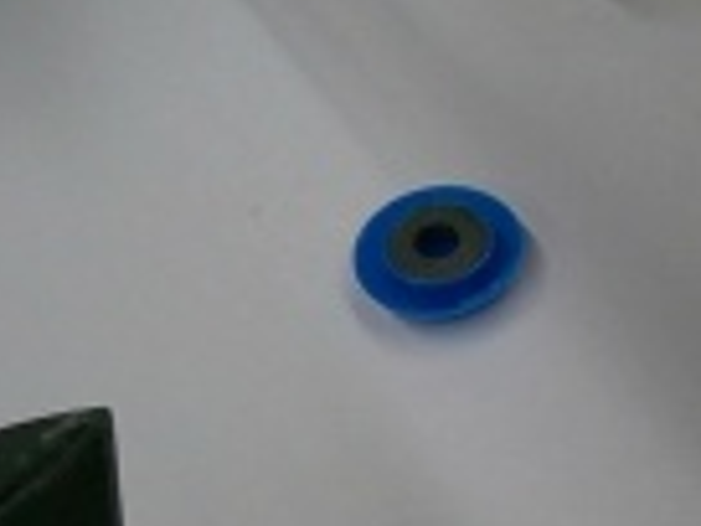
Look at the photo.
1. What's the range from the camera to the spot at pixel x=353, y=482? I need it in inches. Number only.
6.9
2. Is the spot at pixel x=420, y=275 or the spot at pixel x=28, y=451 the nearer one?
spot at pixel x=28, y=451
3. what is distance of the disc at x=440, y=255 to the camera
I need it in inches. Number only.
7.7
